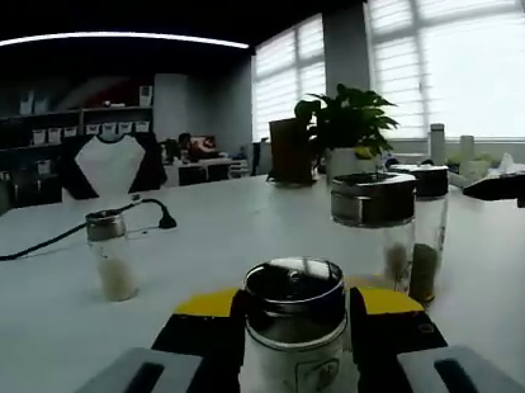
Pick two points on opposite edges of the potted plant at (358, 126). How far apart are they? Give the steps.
Physical size ≈ 28.8 cm
Endpoints: (311, 144), (386, 116)
Size in pixels = √((386 - 311)² + (144 - 116)²) = 80 px
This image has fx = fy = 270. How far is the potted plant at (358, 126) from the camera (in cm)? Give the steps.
Distance from the camera = focal length × physical size / size in pixels = 270 × 28.8 / 80 = 97.2 cm
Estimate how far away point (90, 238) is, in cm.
19.4
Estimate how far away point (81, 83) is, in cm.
334.7
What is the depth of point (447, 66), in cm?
198.6
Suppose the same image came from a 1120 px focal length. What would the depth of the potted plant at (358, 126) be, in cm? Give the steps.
Distance from the camera = focal length × physical size / size in pixels = 1120 × 28.8 / 80 = 403.2 cm
